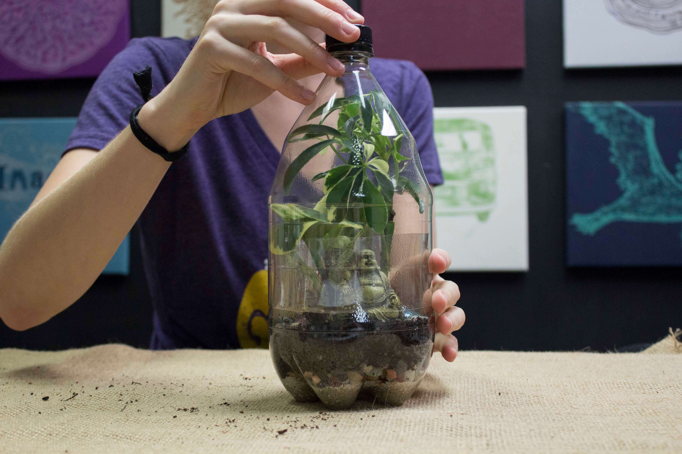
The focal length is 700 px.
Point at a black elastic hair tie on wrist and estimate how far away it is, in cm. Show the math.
Pixel: (135, 125)
Endpoints: (135, 72), (166, 160)
Size in pixels = √((166 − 135)² + (160 − 72)²) = 93 px
Real size ≈ 7.6 cm
Distance = focal length × real size ÷ size in pixels = 700 × 7.6 ÷ 93 = 57.2 cm
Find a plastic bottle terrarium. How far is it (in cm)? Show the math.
Pixel: (350, 246)
Endpoints: (350, 404), (361, 26)
Size in pixels = √((361 − 350)² + (404 − 26)²) = 378 px
Real size ≈ 27.2 cm
Distance = focal length × real size ÷ size in pixels = 700 × 27.2 ÷ 378 = 50.4 cm
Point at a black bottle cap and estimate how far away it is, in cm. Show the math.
Pixel: (353, 45)
Endpoints: (326, 45), (371, 39)
Size in pixels = √((371 − 326)² + (45 − 39)²) = 45 px
Real size ≈ 3.3 cm
Distance = focal length × real size ÷ size in pixels = 700 × 3.3 ÷ 45 = 51.3 cm
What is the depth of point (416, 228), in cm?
53.3
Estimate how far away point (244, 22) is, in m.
0.512
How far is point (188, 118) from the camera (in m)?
0.554
